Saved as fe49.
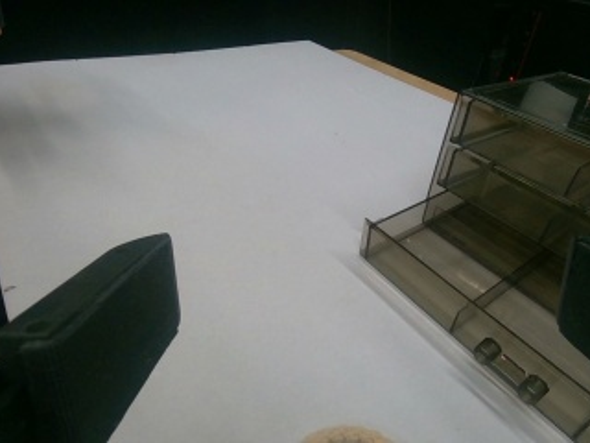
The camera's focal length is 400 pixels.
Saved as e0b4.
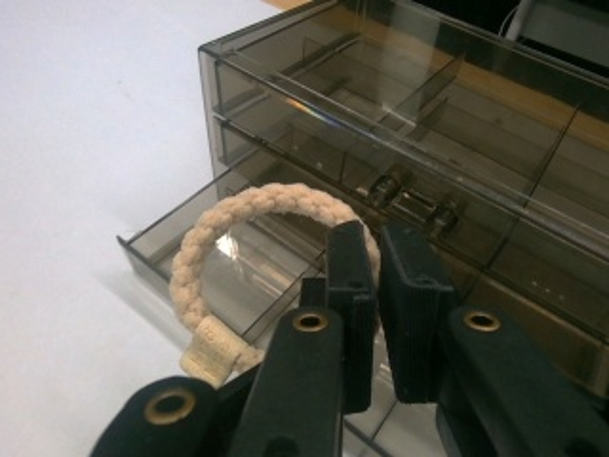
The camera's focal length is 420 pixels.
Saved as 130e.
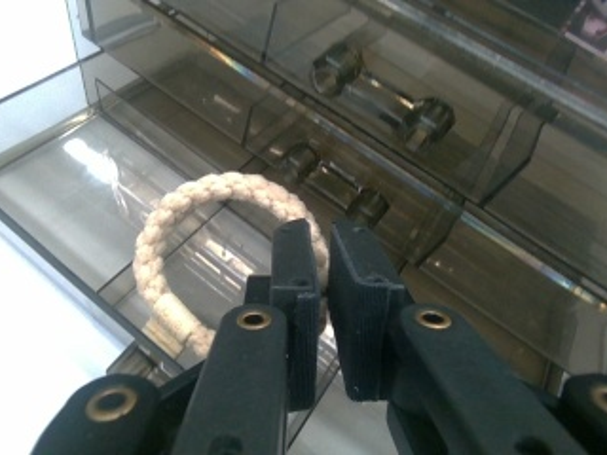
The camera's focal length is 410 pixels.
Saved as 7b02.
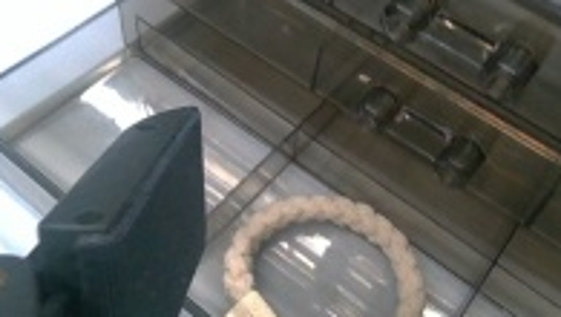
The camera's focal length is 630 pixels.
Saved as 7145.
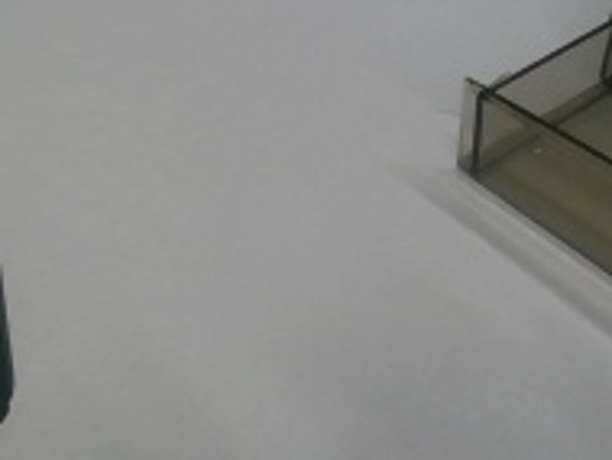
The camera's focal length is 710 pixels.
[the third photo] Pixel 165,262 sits 14.9 cm from the camera.
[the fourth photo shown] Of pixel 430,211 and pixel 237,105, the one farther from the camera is pixel 237,105.
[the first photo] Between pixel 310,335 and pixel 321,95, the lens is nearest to pixel 310,335.
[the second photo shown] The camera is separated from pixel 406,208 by 15.9 cm.
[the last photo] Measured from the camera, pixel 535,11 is 27.1 cm away.
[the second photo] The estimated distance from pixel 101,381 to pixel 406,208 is 15.5 cm.
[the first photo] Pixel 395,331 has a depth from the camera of 21.8 cm.
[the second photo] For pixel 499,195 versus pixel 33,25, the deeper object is pixel 33,25.
